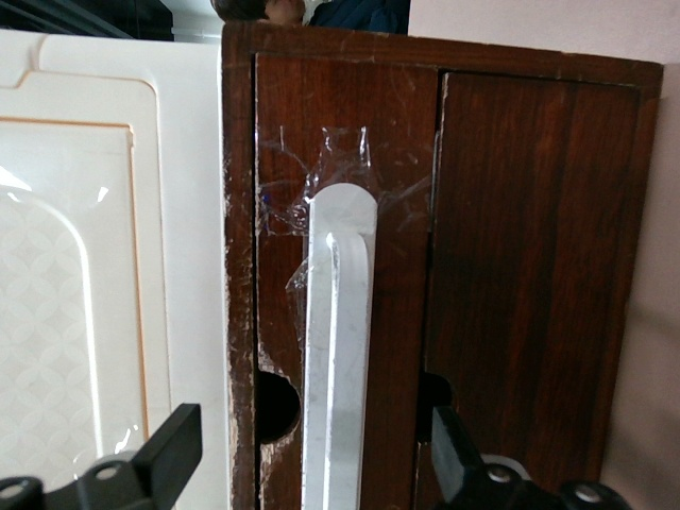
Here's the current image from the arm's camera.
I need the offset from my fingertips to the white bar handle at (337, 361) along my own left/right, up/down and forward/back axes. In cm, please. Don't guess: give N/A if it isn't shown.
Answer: 1.0 centimetres to the right, 1.2 centimetres up and 0.4 centimetres forward
